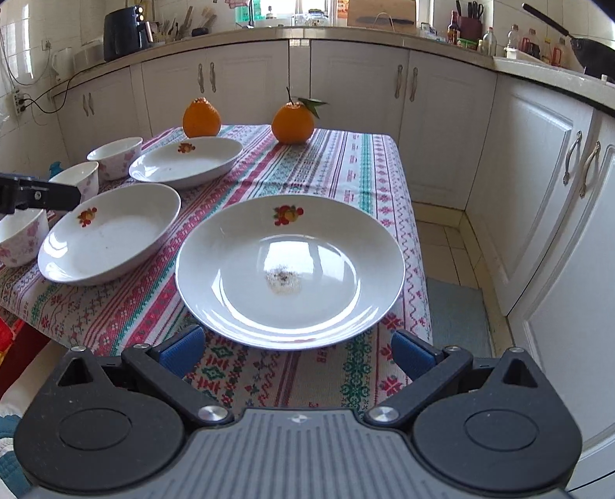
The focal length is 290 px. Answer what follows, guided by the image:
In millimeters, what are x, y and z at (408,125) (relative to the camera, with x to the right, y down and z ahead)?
(409, -507, 1054)

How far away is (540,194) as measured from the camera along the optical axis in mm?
604

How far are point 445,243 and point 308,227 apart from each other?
1.087m

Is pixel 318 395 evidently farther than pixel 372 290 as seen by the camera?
No

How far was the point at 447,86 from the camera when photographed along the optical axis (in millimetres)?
908

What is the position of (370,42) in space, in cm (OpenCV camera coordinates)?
(24.1, -78.2, 87.0)

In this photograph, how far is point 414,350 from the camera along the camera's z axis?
103mm

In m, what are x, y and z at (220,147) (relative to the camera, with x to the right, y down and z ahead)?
(-0.145, -0.173, 0.455)

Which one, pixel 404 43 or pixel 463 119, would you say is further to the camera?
pixel 463 119

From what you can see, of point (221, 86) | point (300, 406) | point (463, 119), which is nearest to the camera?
point (300, 406)

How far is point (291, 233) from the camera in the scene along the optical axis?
0.287 meters

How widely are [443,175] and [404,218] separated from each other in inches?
39.18

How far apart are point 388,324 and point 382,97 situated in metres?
1.060

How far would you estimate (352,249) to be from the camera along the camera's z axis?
0.864 feet

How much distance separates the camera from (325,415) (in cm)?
5.5

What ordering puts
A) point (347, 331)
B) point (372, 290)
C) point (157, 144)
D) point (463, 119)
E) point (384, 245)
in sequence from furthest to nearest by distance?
point (463, 119) → point (157, 144) → point (384, 245) → point (372, 290) → point (347, 331)

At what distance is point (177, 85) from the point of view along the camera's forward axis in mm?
1093

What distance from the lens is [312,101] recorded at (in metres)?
0.474

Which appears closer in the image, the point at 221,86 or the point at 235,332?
the point at 235,332

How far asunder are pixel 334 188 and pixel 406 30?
1.319m

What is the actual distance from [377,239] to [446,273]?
931 mm

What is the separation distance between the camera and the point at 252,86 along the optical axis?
106.9 centimetres

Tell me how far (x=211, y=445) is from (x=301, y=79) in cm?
121.5
